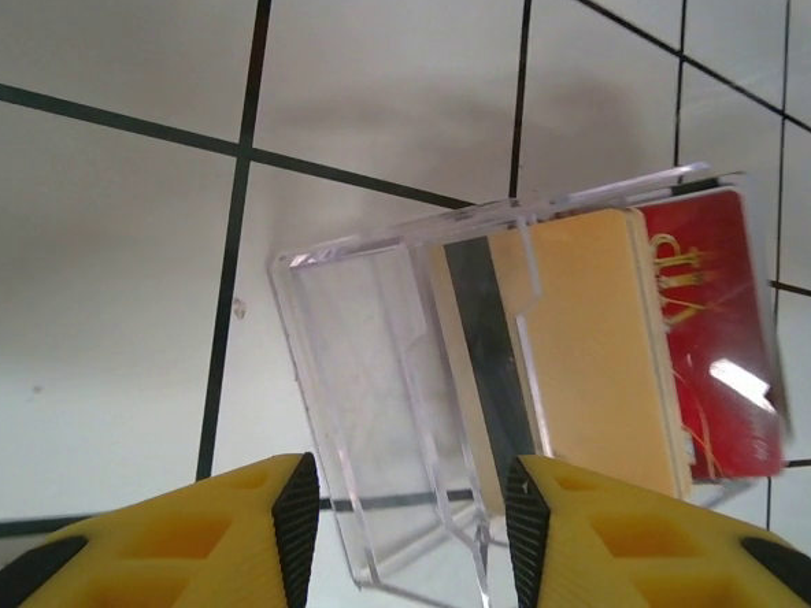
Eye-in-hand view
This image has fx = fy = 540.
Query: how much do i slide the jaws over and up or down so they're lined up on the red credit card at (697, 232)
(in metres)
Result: 0.082 right, then 0.017 up
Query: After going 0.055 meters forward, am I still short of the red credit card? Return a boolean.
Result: true
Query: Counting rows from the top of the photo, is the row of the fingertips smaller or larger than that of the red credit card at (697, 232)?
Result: larger
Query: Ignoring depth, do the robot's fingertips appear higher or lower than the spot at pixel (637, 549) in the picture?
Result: higher
